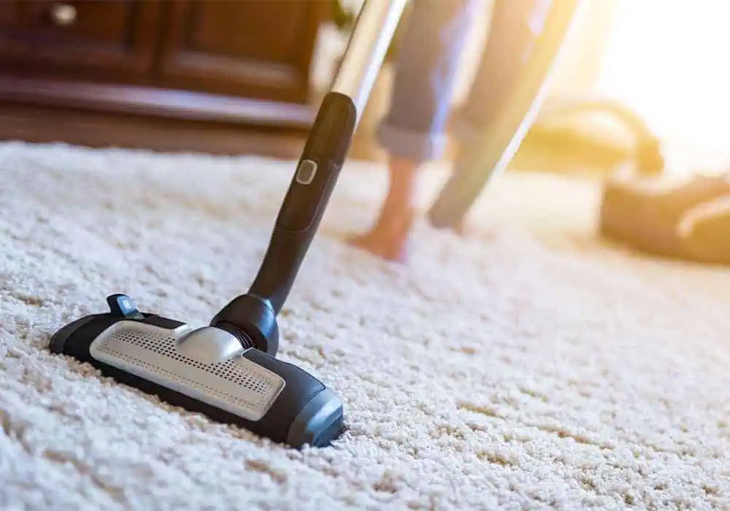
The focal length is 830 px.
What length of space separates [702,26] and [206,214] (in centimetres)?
193

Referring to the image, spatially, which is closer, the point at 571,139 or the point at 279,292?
the point at 279,292

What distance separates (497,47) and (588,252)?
0.39 meters

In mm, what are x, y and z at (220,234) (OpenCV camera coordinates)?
(-195, -28, 1114)

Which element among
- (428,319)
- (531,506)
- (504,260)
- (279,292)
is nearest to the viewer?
(531,506)

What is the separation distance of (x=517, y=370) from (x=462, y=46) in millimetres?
525

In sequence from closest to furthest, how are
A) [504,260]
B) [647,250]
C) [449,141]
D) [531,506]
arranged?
[531,506] < [504,260] < [647,250] < [449,141]

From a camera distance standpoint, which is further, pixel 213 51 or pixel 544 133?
pixel 544 133

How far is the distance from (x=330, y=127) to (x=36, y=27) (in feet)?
3.70

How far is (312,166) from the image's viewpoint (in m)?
0.70

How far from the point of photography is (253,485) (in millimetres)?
535

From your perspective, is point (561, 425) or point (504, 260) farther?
point (504, 260)

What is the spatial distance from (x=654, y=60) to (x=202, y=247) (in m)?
2.12

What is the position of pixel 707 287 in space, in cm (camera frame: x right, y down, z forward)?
(55, 5, 132)

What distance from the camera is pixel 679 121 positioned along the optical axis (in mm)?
2631

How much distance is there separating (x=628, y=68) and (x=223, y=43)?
156cm

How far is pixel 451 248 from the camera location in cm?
128

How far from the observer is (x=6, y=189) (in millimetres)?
1045

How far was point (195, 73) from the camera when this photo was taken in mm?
1819

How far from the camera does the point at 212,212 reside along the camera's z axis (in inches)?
47.6

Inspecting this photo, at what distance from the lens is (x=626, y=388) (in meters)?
0.85

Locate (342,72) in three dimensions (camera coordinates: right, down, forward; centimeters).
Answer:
(-2, -16, 73)

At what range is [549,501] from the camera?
23.5 inches
